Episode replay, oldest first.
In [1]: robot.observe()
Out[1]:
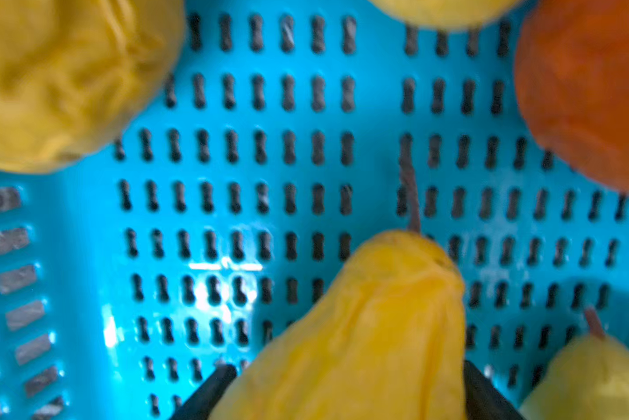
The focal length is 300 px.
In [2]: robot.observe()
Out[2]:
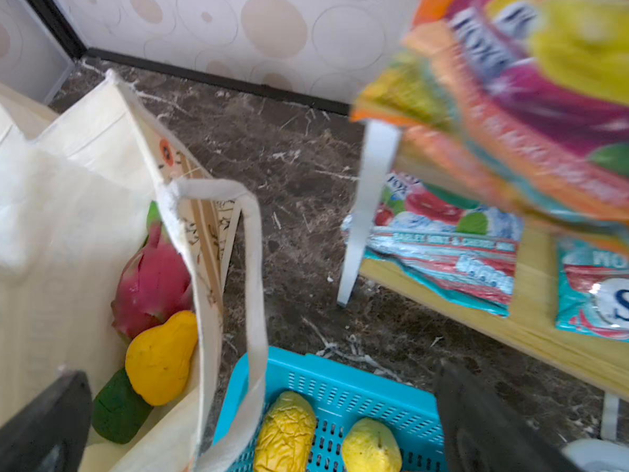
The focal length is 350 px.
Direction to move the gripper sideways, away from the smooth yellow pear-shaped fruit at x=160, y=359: right.
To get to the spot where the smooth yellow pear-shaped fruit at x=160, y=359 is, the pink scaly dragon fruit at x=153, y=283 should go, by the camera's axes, 0.8 inches to the right, 2.4 inches down and 1.6 inches back.
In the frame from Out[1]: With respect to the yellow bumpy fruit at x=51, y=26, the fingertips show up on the right side of the frame.
